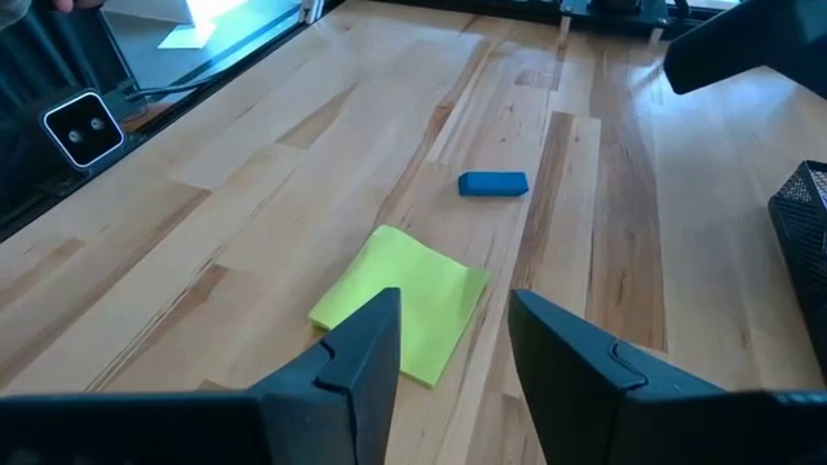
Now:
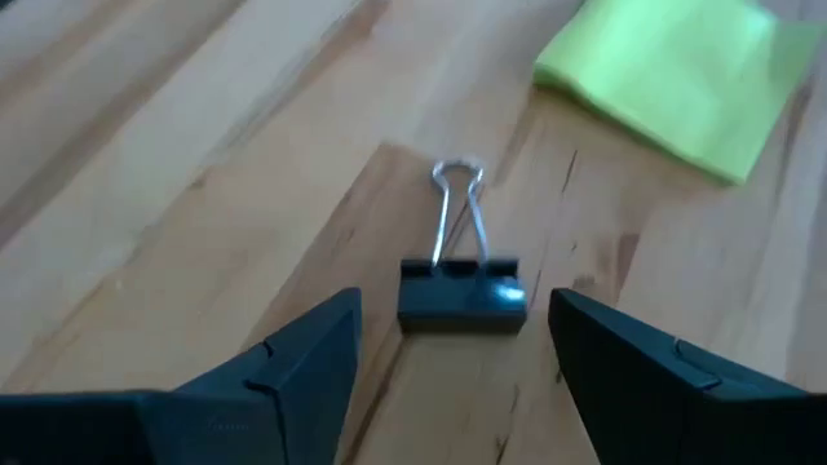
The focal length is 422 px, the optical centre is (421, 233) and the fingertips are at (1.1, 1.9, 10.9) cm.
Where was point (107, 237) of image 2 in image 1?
out of view
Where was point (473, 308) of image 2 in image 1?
out of view
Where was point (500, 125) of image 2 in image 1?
[285, 360]
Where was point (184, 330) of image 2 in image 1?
out of view
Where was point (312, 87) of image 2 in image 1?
[158, 342]
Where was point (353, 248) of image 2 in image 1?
out of view
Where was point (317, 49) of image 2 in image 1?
[167, 312]
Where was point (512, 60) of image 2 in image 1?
[294, 315]
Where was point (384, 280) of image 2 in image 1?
out of view
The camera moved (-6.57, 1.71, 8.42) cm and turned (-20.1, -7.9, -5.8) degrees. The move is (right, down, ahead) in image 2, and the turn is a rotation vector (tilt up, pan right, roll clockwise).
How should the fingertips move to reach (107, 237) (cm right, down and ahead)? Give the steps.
In image 1: out of view, so can't triangulate
Depth ≈ 13.0 cm
Right of the camera = (x - centre x) × depth / focal length = (107 - 421) × 13.0 / 422 = -9.7 cm
Down from the camera = (y - centre y) × depth / focal length = (237 - 233) × 13.0 / 422 = 0.1 cm
From the fingertips = (right, down, depth) - fingertips = (-9.7, 0.1, 13.0) - (1.1, 1.9, 10.9) = (-10.8, -1.8, 2.1) cm
If I closed now, would that point be between the fingertips? no
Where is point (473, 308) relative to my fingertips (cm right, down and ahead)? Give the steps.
In image 1: out of view, so can't triangulate
Depth ≈ 10.9 cm
Right of the camera = (x - centre x) × depth / focal length = (473 - 421) × 10.9 / 422 = 1.3 cm
Down from the camera = (y - centre y) × depth / focal length = (308 - 233) × 10.9 / 422 = 1.9 cm
From the fingertips = (right, down, depth) - fingertips = (1.3, 1.9, 10.9) - (1.1, 1.9, 10.9) = (0.2, 0.0, 0.0) cm
If I closed now, would that point be between the fingertips? yes
